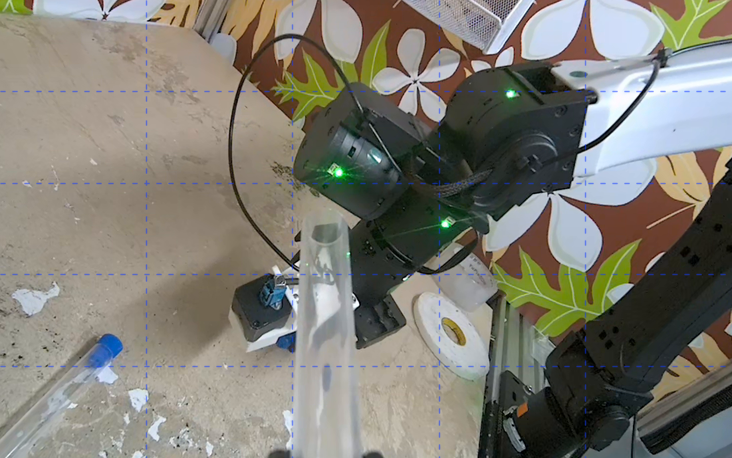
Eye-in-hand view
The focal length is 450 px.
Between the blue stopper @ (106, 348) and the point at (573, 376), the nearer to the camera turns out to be the blue stopper @ (106, 348).
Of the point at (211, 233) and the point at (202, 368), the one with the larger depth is the point at (211, 233).
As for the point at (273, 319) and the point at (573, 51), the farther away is the point at (573, 51).
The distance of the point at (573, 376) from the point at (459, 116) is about 316 millimetres.
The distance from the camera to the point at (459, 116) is 305 millimetres.
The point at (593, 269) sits 760 millimetres from the camera.
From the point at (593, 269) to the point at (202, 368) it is 643 millimetres.
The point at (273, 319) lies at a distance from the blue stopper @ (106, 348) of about 116 millimetres.
